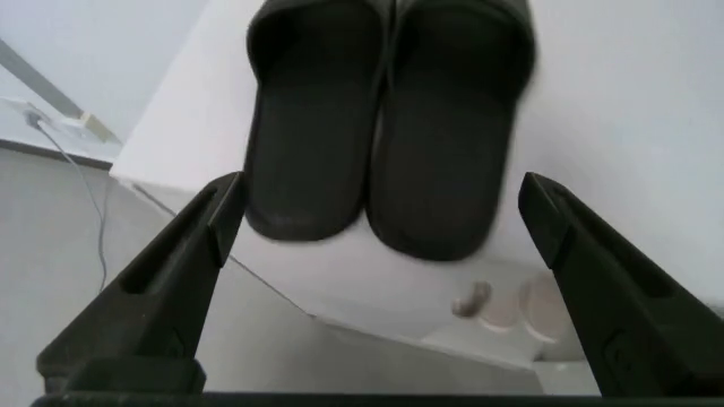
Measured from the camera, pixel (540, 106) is 30.5 cm away.
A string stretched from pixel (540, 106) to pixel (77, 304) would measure 142.3 cm.
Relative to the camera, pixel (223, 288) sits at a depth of 109.2 cm.
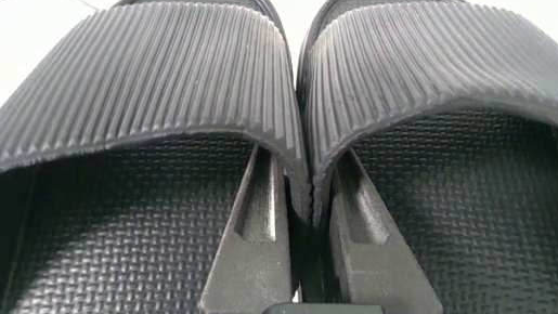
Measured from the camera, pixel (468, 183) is 12.8 cm away.
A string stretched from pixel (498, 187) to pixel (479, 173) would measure 0.8 cm.
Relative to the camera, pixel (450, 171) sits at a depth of 12.9 cm.
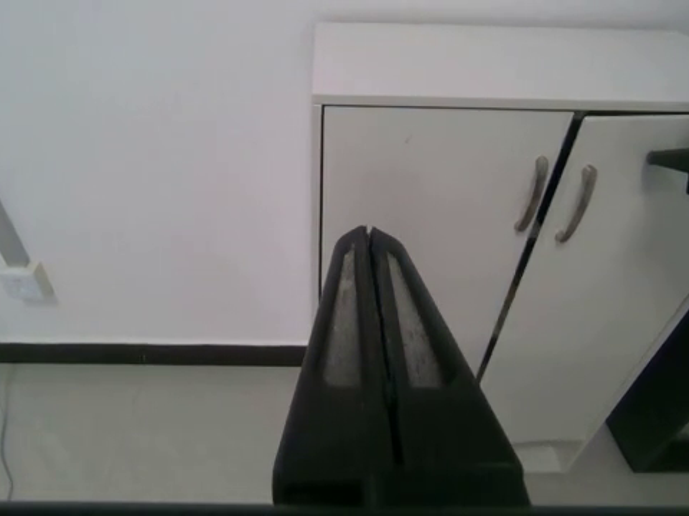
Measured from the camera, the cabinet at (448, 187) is 52.5 cm away.
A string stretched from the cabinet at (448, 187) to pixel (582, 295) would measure 28.3 cm.
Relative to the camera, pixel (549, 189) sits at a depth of 54.5 cm.
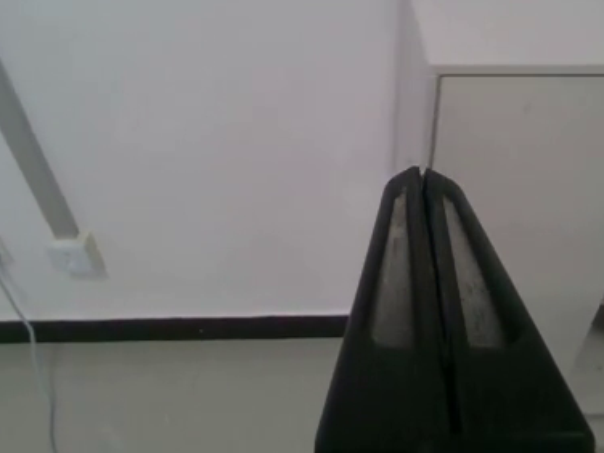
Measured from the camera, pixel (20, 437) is 113.6 cm away.
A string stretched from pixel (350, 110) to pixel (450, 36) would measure 33.5 cm.
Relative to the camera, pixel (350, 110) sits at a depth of 82.1 cm.
